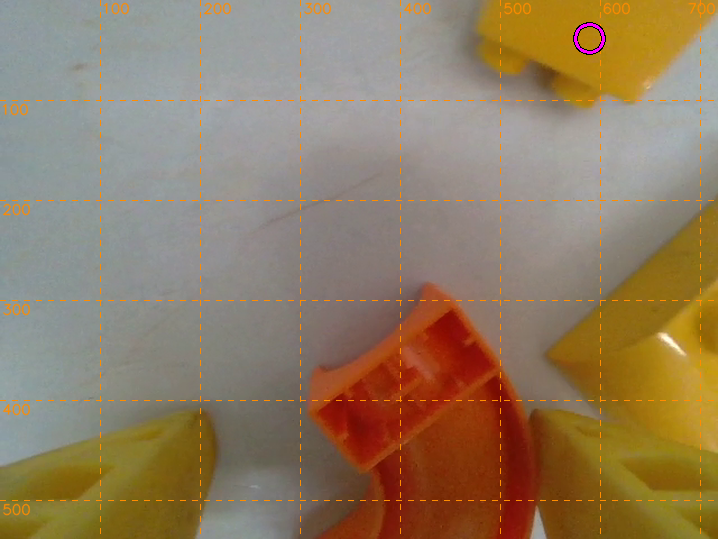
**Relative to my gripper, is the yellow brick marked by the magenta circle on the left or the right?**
Measured against the claw, the yellow brick marked by the magenta circle lies right.

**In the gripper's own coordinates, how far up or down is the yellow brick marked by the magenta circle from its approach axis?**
The up/down move of the end effector in its own frame that lines it up with the yellow brick marked by the magenta circle is 7.5cm up.

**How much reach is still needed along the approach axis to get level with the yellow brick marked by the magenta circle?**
The remaining forward travel before the fingers are even with the yellow brick marked by the magenta circle is 1.2cm.

